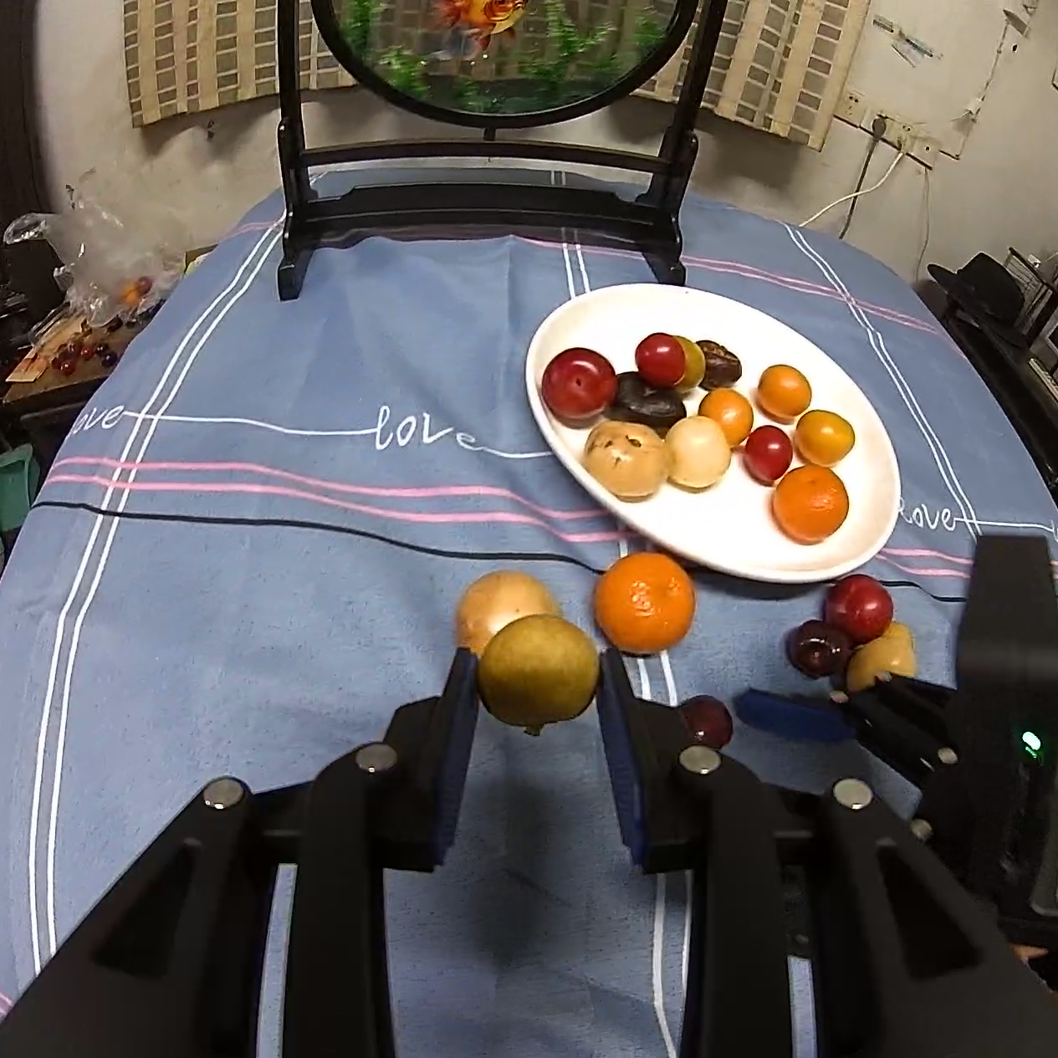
Measured from the camera, the black stand at x=644, y=224 is 425 mm away.
The distance of the yellow-green fruit at x=537, y=670 from the white plate at x=728, y=530 is about 195 mm.
The yellow-green fruit at x=537, y=670 is roughly 27 mm across.
Of the cloth at x=347, y=443 and the yellow-green fruit at x=537, y=670, the one in front from the camera's view is the yellow-green fruit.
